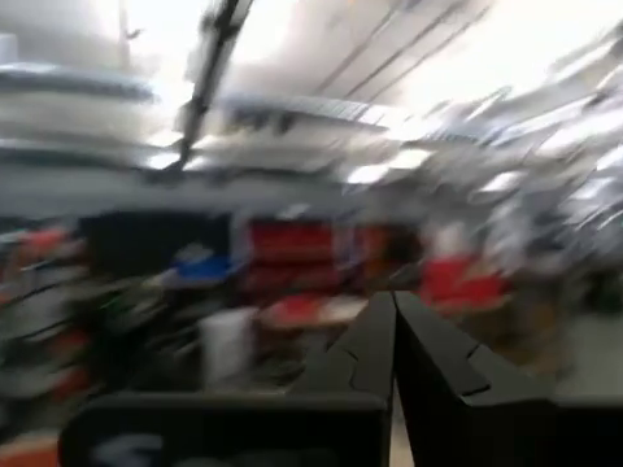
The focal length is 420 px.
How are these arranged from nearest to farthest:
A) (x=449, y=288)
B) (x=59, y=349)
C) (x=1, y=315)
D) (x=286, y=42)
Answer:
1. (x=1, y=315)
2. (x=59, y=349)
3. (x=449, y=288)
4. (x=286, y=42)

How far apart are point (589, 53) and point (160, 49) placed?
3604 millimetres

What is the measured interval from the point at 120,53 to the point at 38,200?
5.432 feet

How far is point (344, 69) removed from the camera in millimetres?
3715

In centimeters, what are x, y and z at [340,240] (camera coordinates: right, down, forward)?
(29.9, 7.1, 413.7)

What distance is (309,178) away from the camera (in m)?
4.603

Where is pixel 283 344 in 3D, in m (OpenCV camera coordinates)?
(-0.229, 0.953, 3.628)

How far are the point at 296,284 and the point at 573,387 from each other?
246.8cm

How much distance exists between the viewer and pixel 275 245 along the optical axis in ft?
13.205

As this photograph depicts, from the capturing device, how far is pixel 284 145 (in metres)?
4.563

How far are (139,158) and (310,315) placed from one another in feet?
8.826

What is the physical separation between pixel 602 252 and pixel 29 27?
16.711ft

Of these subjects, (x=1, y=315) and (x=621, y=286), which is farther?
(x=621, y=286)

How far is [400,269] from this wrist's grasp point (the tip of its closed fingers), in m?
4.022

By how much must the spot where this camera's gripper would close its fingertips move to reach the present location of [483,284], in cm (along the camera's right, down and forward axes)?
(125.0, 35.9, 287.2)

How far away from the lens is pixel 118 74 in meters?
3.351

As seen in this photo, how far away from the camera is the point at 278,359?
3.592m

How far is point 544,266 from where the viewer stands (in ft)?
10.799

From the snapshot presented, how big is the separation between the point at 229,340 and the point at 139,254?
1.158 m

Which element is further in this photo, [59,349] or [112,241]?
[112,241]

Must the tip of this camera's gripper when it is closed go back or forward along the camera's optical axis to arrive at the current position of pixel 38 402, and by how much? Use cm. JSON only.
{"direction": "forward", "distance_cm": 224.8}

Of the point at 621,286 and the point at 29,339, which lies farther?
the point at 621,286

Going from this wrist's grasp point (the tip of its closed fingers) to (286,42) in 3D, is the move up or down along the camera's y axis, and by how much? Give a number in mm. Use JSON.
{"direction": "up", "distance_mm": 1543}

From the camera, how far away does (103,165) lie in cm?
425.8

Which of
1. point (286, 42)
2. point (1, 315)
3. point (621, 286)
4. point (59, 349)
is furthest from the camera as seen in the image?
point (621, 286)

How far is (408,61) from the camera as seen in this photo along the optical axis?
140.30 inches

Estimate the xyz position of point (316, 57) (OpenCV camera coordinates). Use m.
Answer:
(0.047, -1.496, 3.573)
